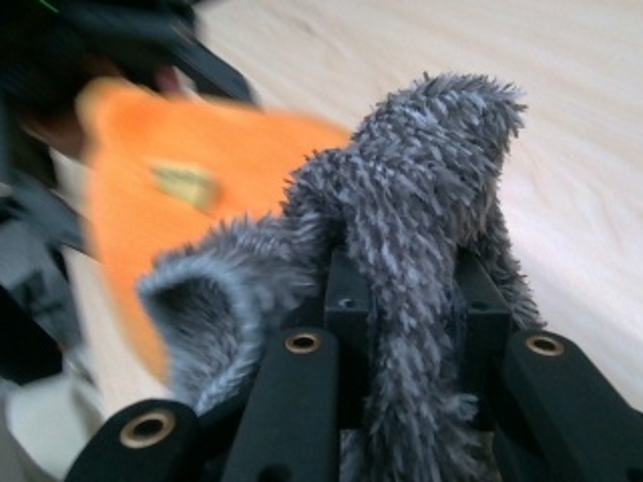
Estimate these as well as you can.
Q1. Would you say the fuzzy grey cloth seen at [412, 231] lies more than 60 millimeters from where the camera is? Return JSON.
A1. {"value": true}

Q2. From the camera, how far is the surface at [557, 39] (mm)? Return JSON.
A2. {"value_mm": 284}

Q3. i need the depth for the surface at [621, 209]
Give it in mm. Return JSON.
A3. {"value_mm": 192}

Q4. So how far away from us is the surface at [441, 430] in this picture (mm)? Return JSON.
A4. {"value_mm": 68}

Q5. What's farther from the viewpoint: the surface at [360, 99] or the surface at [481, 412]? Return JSON.
A5. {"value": "surface at [360, 99]"}

Q6. Give me the depth of the surface at [539, 231]. Give it in mm. Return JSON.
A6. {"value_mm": 198}

Q7. Q: distance between the surface at [360, 99] and the surface at [557, 39] (mm)? Return JSON.
A7. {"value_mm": 140}

